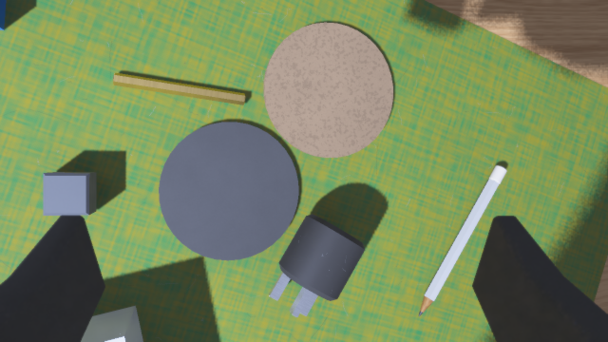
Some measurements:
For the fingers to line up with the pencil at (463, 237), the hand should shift 12.1 centimeters to the right.
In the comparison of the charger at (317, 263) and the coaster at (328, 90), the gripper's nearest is the charger.
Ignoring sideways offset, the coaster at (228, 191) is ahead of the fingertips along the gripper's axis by 17.1 centimeters.
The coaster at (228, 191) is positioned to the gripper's left.
